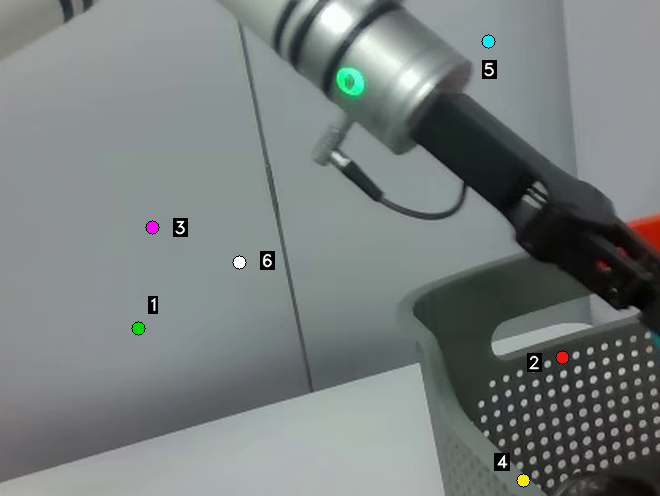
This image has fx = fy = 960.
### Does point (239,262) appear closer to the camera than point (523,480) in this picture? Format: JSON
{"value": false}

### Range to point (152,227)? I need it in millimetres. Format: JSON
{"value_mm": 843}

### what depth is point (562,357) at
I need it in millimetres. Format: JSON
{"value_mm": 620}

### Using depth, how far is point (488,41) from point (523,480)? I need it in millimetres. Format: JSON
{"value_mm": 519}

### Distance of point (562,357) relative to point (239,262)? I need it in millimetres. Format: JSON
{"value_mm": 348}

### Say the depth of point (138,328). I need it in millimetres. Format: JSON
{"value_mm": 871}

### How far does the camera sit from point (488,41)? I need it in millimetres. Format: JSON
{"value_mm": 859}

